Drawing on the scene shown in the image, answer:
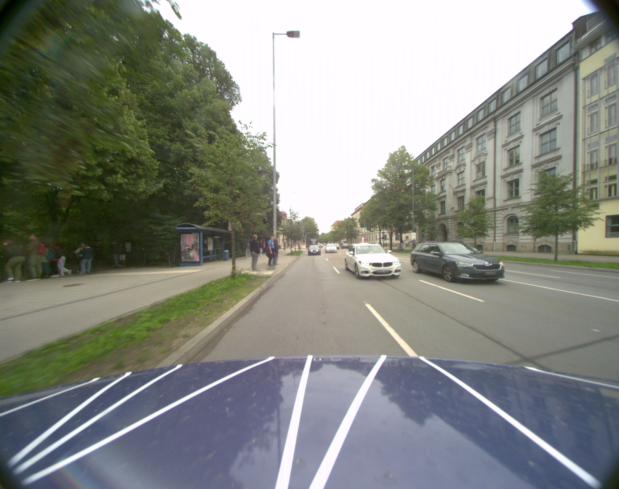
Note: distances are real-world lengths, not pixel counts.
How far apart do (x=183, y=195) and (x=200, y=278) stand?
9238 mm

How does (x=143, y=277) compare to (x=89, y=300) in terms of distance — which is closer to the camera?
(x=89, y=300)

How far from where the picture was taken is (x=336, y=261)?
17287mm

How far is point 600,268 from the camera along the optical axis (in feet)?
38.6

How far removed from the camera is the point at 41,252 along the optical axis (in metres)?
8.51

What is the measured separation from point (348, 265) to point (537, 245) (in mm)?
27565

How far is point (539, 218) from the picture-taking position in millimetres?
15831

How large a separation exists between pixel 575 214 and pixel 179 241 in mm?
25770

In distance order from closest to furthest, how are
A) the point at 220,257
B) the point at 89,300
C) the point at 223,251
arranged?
1. the point at 89,300
2. the point at 220,257
3. the point at 223,251

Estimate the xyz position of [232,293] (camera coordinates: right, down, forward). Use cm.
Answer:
(-235, 140, 652)

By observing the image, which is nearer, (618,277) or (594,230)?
(618,277)

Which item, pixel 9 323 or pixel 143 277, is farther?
pixel 143 277

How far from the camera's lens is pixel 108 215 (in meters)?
17.4

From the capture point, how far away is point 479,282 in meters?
7.43

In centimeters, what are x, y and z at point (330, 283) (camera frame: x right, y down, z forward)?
(77, 138, 828)

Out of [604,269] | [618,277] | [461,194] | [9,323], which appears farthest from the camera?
[461,194]

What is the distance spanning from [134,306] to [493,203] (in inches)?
1564

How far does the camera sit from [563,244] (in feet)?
72.8

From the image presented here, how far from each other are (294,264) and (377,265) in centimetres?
977

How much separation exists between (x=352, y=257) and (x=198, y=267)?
9477 millimetres

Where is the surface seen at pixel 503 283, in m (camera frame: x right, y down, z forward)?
(6.44, 1.21, 7.28)

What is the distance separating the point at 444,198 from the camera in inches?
1639

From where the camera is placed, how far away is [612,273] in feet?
32.7
